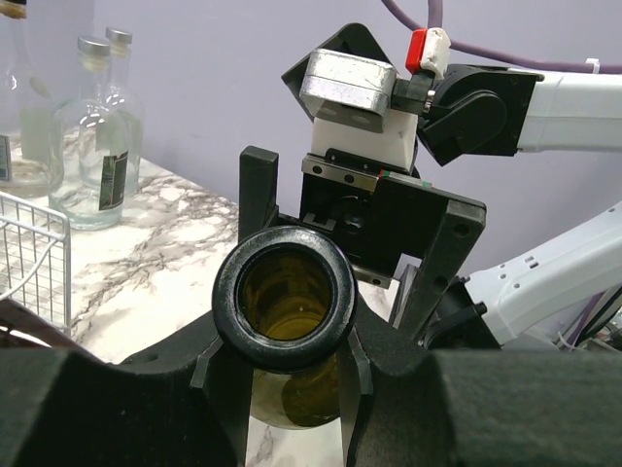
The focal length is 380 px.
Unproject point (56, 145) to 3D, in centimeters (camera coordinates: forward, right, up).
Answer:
(46.8, -32.0, 11.5)

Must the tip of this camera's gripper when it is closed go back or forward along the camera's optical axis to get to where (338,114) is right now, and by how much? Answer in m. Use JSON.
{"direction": "forward", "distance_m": 0.040}

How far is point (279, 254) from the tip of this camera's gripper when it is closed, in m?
0.063

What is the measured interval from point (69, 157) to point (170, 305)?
0.738 feet

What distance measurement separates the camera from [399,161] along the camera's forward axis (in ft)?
0.694

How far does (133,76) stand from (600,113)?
0.776m

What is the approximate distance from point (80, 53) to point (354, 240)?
41.9 centimetres

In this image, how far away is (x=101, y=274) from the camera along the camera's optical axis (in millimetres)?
462

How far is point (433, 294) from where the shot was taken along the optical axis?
0.211m

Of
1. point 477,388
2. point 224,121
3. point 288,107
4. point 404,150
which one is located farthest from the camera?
point 224,121

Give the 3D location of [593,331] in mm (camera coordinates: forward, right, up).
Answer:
(627, 465, -155)

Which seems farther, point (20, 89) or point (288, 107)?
point (288, 107)

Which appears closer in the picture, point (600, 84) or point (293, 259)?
point (293, 259)

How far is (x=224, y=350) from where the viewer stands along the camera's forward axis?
7.8 centimetres

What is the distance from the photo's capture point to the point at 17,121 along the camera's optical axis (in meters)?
0.501

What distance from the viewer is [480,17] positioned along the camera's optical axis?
0.535m

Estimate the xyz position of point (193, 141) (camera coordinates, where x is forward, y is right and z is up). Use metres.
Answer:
(0.760, -0.241, 0.193)

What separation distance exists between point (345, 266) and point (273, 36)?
0.657 metres

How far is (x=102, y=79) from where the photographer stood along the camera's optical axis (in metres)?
0.468

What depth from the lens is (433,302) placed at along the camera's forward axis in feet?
0.694

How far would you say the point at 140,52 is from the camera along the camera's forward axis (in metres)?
0.725

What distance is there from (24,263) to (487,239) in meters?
0.670

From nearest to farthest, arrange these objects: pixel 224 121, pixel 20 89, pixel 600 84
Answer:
1. pixel 600 84
2. pixel 20 89
3. pixel 224 121

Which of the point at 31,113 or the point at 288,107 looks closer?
the point at 31,113

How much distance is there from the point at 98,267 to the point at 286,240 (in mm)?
467

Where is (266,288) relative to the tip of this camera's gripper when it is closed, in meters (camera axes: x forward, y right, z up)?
(-0.053, -0.005, 0.006)

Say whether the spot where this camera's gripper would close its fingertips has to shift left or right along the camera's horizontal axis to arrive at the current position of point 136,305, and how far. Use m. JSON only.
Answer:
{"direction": "left", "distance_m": 0.199}
